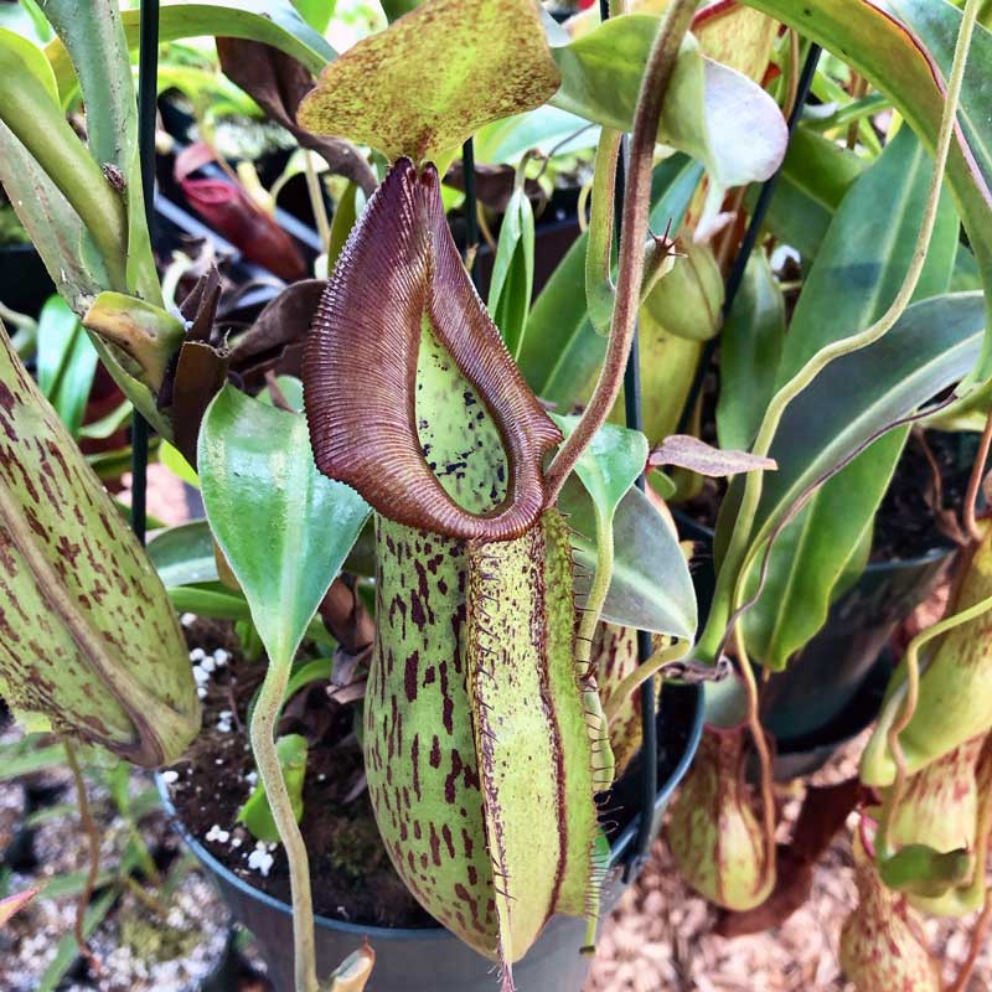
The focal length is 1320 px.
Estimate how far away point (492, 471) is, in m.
0.396
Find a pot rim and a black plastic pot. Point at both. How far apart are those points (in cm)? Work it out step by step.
Pot rim: pixel (419, 931), depth ≈ 46.3 cm
Black plastic pot: pixel (833, 656), depth ≈ 70.7 cm
Difference in the image plane ≈ 21.9 cm
Depth difference = 70.7 - 46.3 = 24.4 cm
Straight-line distance = sqrt(difference in the image plane^2 + depth difference^2) = sqrt(21.9^2 + 24.4^2) = 32.8 cm
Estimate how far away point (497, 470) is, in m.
0.396
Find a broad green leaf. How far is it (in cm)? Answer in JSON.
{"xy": [830, 318], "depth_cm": 53.1}
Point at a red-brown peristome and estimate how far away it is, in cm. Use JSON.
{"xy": [385, 367], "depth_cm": 36.9}
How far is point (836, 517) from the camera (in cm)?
53.1
